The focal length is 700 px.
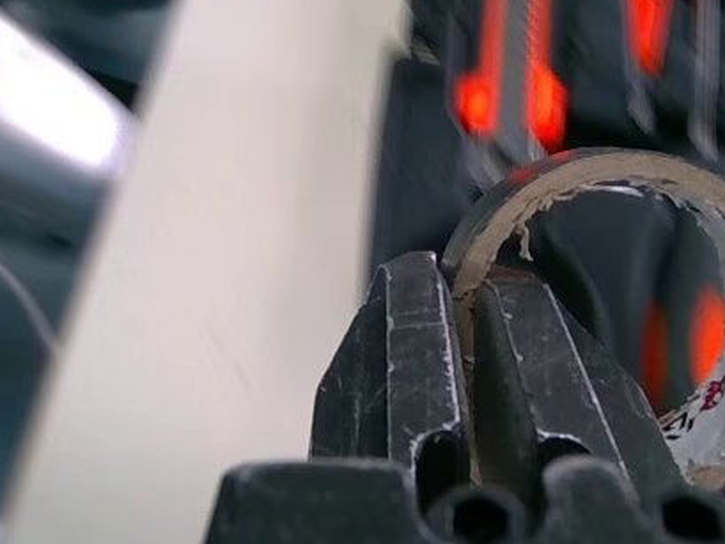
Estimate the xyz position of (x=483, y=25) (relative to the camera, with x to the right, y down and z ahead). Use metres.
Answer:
(0.035, -0.072, 0.201)

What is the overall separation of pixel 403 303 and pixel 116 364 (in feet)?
0.375

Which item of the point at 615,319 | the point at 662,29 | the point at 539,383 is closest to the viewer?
the point at 539,383

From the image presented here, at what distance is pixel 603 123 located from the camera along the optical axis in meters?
0.200

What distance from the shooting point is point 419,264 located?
9.1 cm

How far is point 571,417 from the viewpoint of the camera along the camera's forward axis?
64mm

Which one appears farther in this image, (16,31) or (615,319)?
(16,31)

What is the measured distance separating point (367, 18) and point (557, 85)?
0.063 meters

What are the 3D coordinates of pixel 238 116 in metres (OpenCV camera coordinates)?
(-0.035, -0.044, 0.200)

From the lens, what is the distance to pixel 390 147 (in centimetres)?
18.5

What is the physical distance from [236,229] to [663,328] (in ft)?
0.368

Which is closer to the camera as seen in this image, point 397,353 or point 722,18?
point 397,353

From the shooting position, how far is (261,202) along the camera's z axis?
191 millimetres

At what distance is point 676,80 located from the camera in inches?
7.97

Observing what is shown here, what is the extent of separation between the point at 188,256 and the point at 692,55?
0.159 meters

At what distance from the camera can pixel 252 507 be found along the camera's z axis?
0.190 feet

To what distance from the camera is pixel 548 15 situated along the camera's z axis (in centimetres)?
20.7
